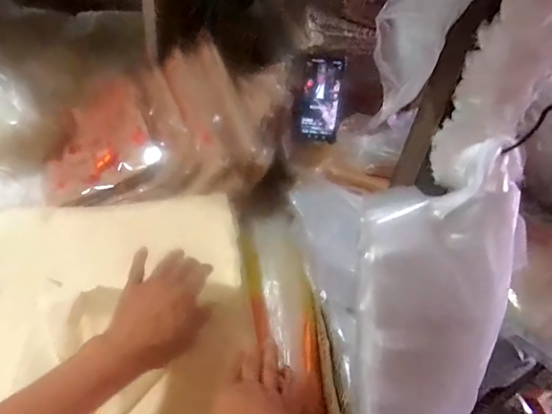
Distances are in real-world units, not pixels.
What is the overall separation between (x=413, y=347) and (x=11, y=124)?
2.228ft

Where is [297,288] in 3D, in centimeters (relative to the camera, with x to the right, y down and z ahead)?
(2.9, 11.3, 57.6)

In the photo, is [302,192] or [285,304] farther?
[302,192]

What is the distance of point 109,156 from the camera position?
0.680m

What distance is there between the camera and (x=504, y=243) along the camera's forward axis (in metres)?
0.297

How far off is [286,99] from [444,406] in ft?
1.689

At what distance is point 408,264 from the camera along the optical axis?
0.977ft

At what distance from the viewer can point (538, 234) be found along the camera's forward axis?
705mm

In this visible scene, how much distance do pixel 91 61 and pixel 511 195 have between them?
0.928 metres

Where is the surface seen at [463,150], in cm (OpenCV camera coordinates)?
(12.8, -3.9, 28.9)

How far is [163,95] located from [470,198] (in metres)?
0.602

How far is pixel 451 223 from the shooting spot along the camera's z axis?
293 mm

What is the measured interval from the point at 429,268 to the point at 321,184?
38.2cm

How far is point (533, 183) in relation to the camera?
28.25 inches

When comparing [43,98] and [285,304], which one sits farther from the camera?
[43,98]

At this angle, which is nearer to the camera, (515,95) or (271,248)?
(515,95)

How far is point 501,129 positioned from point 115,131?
62.4cm

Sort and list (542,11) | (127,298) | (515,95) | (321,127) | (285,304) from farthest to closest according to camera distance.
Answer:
(321,127), (285,304), (127,298), (515,95), (542,11)

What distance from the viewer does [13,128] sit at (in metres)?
0.668

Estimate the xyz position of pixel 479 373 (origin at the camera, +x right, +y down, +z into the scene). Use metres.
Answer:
(0.168, 0.139, 0.352)

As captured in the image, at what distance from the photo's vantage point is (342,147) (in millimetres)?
736

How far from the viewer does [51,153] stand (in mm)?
708

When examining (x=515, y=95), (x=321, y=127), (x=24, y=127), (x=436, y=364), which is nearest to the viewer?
(x=515, y=95)
